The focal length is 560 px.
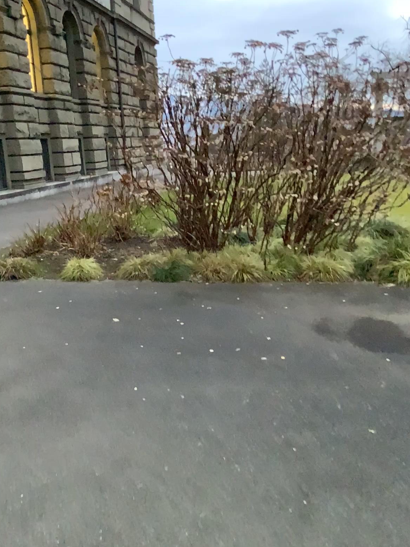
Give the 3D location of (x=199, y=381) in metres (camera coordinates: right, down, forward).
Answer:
(-0.03, 0.72, 3.70)

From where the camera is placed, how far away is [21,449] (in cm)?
289

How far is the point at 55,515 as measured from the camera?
237 centimetres

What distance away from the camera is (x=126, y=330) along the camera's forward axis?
464cm

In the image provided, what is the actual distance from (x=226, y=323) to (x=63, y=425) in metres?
2.01

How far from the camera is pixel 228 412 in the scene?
129 inches

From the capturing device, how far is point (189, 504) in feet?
8.01

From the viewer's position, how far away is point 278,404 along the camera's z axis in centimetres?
336

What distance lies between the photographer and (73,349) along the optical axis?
4.25 meters

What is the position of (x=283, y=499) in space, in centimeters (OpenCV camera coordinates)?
(35, 101, 248)

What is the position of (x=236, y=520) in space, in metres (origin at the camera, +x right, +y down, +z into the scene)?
(0.13, 1.04, 2.34)

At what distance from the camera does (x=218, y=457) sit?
2805 mm

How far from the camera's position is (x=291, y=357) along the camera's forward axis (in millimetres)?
4086
